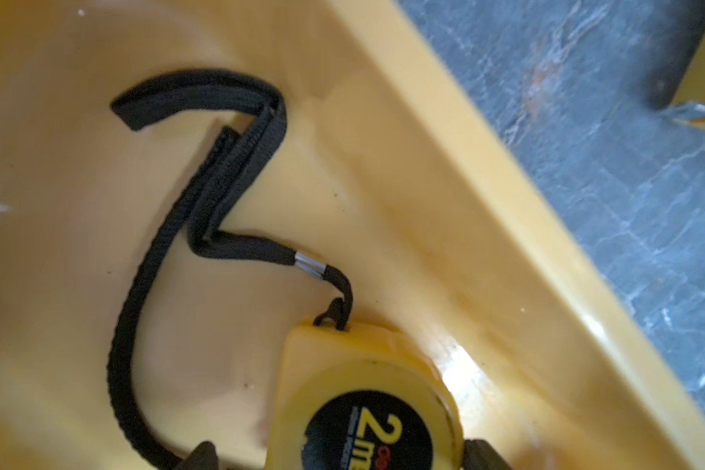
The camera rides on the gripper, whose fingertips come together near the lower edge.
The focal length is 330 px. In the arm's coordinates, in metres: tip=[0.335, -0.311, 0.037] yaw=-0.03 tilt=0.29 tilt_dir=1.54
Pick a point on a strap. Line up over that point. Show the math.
Strap: pixel (176, 92)
Spot straight below the gripper: (336, 463)
Error right in the picture ≈ -0.045 m
Error up in the picture ≈ 0.100 m
Picture right, in the arm's axes = (cos(yaw), sin(yaw)) = (cos(-0.03), sin(-0.03)) = (1.000, -0.030)
Picture up, in the arm's axes = (-sin(yaw), cos(yaw)) = (0.030, 1.000)
Move = error right · picture right + error up · picture up = -0.045 · (1.000, -0.030) + 0.100 · (0.030, 1.000) = (-0.042, 0.101) m
New position = tip + move = (0.335, -0.311) + (-0.042, 0.101) = (0.293, -0.210) m
Length of the move = √((-0.042)² + 0.101²) = 0.109 m
Lined up before the move (within 0.02 m)? 0.109 ≥ 0.02, so no
